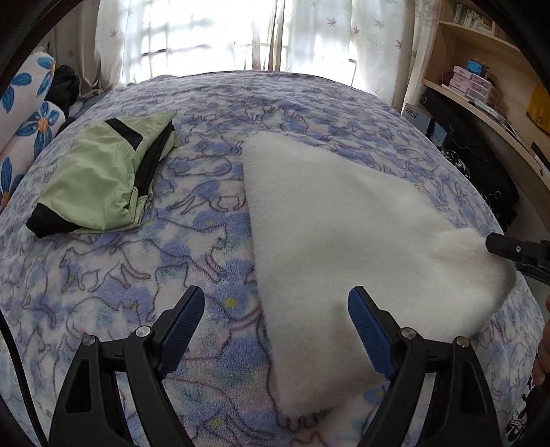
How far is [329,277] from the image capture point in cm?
15.1

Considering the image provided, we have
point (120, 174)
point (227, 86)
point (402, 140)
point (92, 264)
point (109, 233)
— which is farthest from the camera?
point (227, 86)

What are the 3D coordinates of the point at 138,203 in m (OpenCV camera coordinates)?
(-0.192, -0.042, 0.253)

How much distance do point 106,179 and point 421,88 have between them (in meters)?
1.495

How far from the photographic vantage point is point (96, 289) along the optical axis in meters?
0.178

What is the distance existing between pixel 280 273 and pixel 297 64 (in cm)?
126.7

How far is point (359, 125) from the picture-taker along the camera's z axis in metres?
0.519

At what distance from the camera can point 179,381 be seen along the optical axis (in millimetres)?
140

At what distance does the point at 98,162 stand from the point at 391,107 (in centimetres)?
105.8

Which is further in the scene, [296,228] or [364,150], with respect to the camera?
[364,150]

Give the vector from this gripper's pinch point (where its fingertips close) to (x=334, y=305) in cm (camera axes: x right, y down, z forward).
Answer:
(4.1, 1.4, 0.3)

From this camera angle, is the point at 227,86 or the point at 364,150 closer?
the point at 364,150

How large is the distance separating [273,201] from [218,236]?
0.285 ft

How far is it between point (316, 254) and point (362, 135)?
465mm

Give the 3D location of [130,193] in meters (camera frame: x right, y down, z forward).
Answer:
(-0.202, -0.057, 0.244)

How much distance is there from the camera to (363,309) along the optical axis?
0.312 ft

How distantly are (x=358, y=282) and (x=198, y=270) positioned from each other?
6.39 inches

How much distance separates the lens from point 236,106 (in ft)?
1.614

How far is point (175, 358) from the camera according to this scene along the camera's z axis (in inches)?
2.80

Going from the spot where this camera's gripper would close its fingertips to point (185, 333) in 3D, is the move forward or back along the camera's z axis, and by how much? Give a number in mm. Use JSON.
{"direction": "back", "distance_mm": 44}

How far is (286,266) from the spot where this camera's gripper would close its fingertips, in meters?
0.035

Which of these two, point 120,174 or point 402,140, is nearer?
point 120,174

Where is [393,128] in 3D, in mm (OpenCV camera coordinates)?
(386, -341, 543)

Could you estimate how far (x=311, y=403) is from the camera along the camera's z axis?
0.103 meters

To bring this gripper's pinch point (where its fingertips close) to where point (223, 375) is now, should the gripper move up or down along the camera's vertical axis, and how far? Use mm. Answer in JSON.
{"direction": "down", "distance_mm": 89}

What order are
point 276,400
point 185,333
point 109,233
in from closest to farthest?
point 185,333
point 276,400
point 109,233

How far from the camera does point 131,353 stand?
0.055 metres
